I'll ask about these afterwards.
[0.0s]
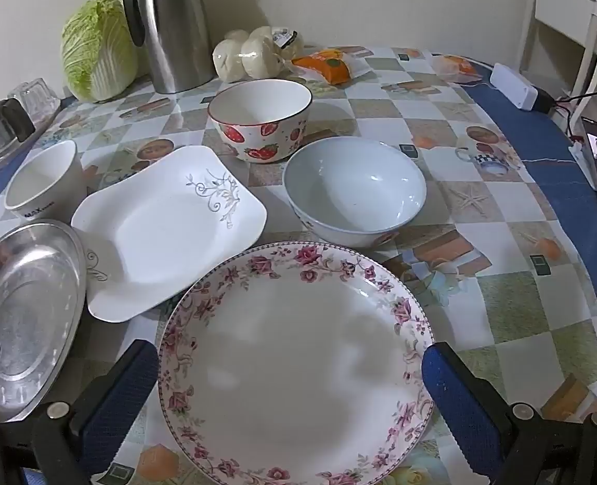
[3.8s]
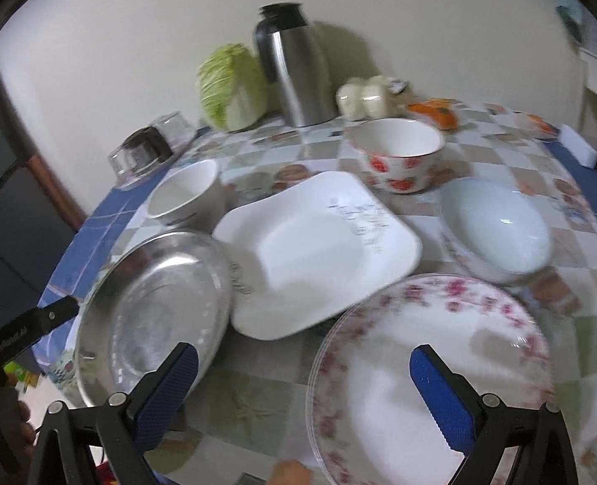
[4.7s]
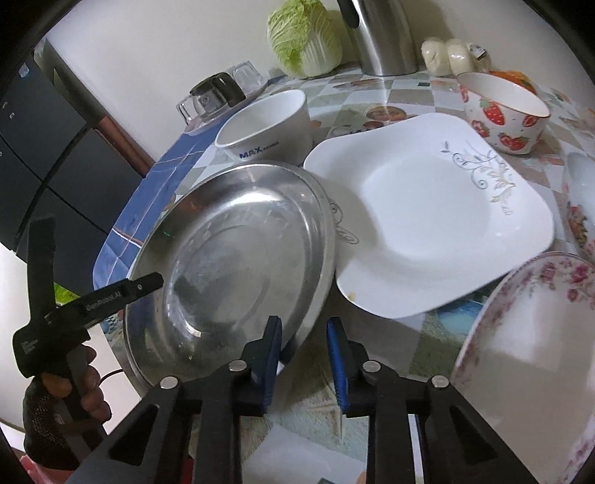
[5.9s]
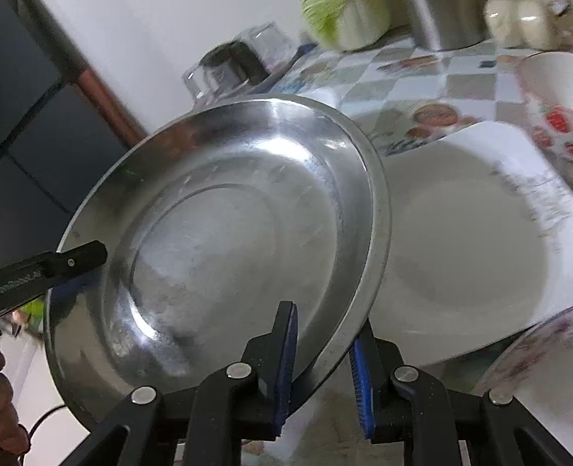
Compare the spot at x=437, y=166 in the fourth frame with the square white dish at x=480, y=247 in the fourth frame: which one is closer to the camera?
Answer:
square white dish at x=480, y=247 in the fourth frame
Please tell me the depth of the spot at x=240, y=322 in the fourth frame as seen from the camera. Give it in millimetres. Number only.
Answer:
153
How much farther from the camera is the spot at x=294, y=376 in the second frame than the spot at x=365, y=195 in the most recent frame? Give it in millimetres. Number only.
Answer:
46
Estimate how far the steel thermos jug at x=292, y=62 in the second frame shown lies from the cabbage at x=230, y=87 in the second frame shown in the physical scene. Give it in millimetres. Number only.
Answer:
141
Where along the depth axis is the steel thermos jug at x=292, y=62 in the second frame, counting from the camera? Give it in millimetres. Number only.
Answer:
403
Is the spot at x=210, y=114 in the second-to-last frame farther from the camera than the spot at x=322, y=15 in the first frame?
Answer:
No.
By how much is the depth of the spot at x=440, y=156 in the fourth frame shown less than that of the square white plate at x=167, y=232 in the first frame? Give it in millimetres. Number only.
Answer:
60
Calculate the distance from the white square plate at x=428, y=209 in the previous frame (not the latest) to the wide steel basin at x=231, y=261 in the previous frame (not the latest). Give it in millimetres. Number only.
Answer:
171
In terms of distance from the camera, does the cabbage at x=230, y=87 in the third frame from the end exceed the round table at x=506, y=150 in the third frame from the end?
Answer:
Yes.
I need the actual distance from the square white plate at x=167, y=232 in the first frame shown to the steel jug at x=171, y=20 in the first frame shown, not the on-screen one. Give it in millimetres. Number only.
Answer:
381
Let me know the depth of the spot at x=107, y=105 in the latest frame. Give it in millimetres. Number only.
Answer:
1255
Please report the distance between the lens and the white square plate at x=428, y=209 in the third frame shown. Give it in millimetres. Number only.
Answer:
149
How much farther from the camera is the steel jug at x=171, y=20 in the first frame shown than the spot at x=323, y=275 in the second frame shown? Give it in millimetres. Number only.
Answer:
168
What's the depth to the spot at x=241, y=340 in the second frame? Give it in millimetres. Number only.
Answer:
208
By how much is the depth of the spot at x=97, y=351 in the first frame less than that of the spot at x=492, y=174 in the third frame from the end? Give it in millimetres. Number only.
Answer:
65
